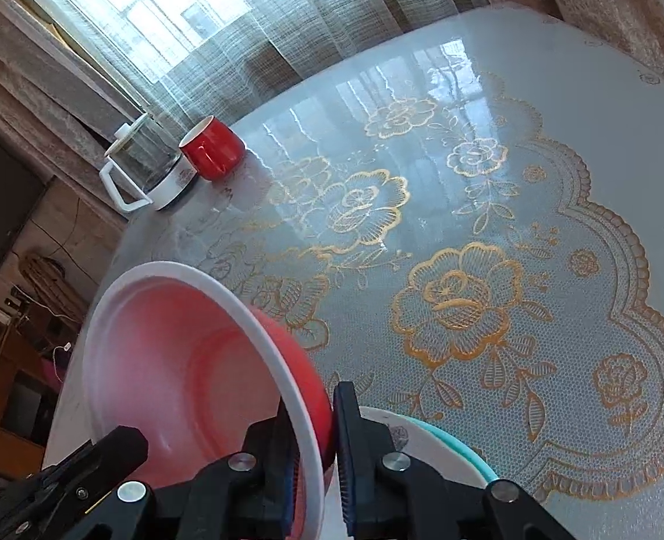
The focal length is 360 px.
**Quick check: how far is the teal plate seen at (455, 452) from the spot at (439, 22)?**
28.1 in

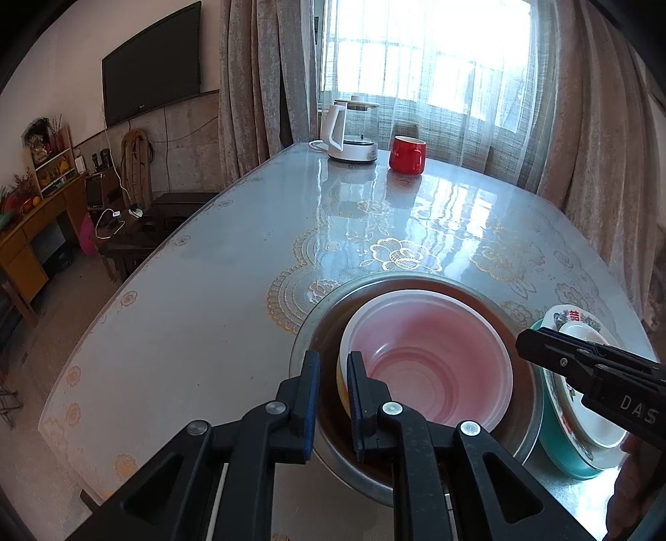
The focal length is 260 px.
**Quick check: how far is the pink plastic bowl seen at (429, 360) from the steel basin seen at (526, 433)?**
4.0 in

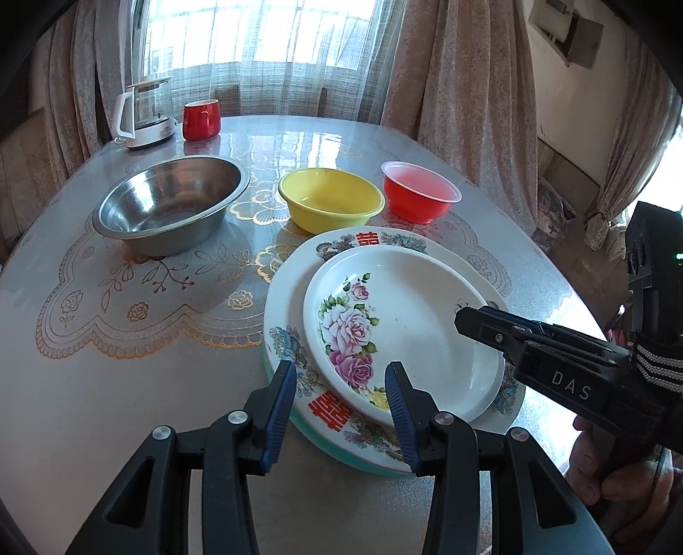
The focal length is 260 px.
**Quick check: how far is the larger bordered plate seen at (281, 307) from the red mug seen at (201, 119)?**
20.1 in

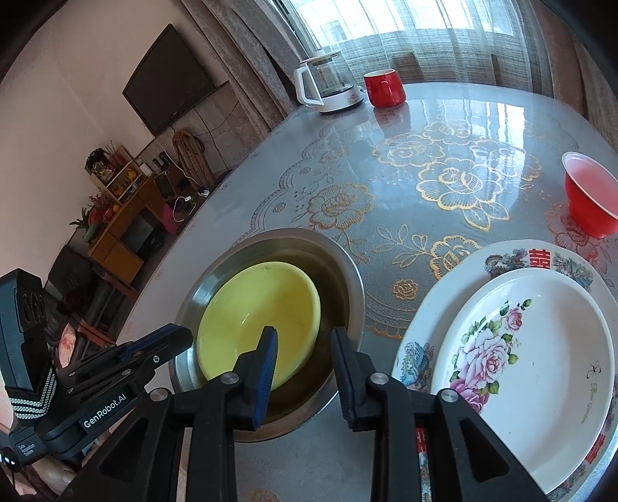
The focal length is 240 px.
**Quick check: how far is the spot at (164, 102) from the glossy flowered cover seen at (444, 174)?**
74.0 in

